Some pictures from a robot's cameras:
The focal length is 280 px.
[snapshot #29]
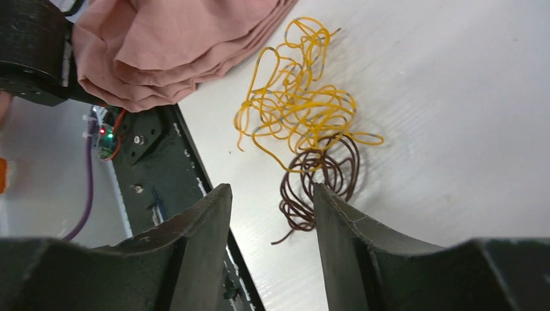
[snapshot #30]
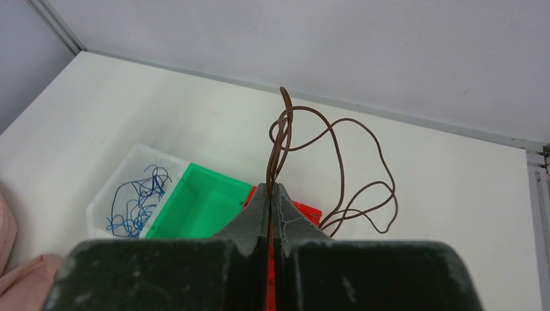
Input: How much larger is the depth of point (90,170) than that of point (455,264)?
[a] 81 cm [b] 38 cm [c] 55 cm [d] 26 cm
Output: c
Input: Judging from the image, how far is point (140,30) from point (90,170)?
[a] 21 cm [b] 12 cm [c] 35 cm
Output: c
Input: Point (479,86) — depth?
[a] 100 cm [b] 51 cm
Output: b
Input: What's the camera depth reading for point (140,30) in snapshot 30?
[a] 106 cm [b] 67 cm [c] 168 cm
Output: b
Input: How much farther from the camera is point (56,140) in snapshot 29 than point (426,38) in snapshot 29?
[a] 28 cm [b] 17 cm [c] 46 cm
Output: a
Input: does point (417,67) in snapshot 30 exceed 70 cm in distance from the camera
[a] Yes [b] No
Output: b
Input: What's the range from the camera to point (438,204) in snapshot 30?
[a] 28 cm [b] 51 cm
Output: b
